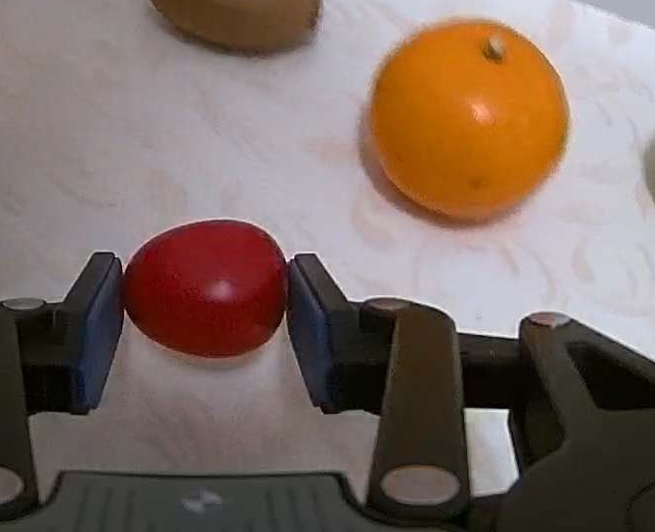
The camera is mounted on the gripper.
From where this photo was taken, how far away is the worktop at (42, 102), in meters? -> Maybe 0.230 meters.
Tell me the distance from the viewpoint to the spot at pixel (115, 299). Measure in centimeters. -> I'd estimate 13.1 centimeters.
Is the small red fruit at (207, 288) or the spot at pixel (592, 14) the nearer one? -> The small red fruit at (207, 288), it seems.
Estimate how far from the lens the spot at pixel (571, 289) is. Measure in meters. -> Maybe 0.216 meters.
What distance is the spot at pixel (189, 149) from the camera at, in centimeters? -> Maybe 22.8 centimeters.
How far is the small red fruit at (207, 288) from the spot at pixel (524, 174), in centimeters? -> Around 10.6 centimeters, point to point.
